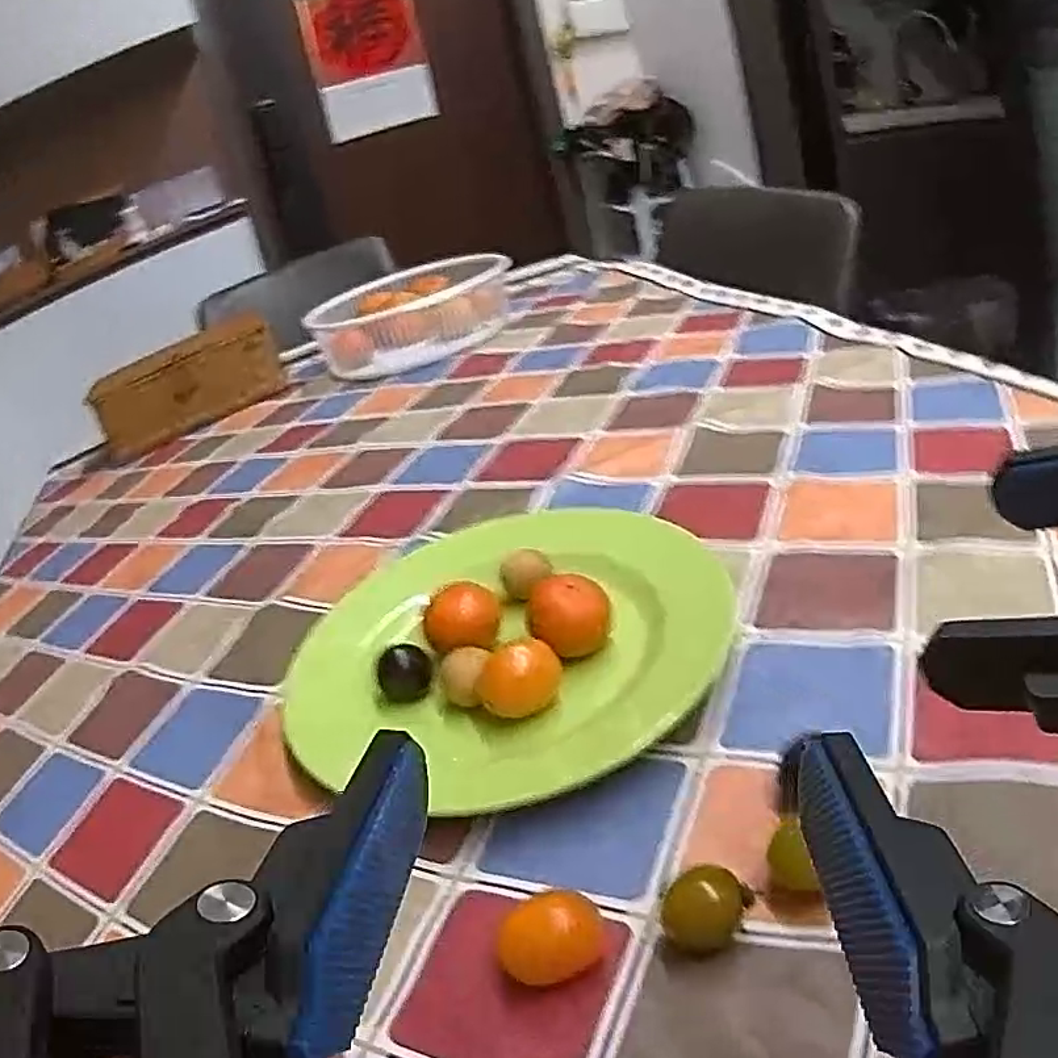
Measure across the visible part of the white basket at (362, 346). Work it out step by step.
Physical span ≈ 22.4 cm
Edge pixels: (321, 348), (505, 287)
Span in pixels = √((505 - 321)² + (348 - 287)²) = 194 px
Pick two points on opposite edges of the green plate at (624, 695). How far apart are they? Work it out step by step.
Physical span ≈ 21.4 cm
Edge pixels: (292, 752), (727, 573)
Span in pixels = √((727 - 292)² + (752 - 573)²) = 470 px
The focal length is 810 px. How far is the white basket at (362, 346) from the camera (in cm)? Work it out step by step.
Depth = focal length × physical span / span in pixels = 810 × 22.4 / 194 = 93.5 cm
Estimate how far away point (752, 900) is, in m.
0.232
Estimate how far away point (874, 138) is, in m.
1.983
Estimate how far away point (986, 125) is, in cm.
215.7
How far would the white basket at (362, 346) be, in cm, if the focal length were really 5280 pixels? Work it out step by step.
Depth = focal length × physical span / span in pixels = 5280 × 22.4 / 194 = 609.6 cm
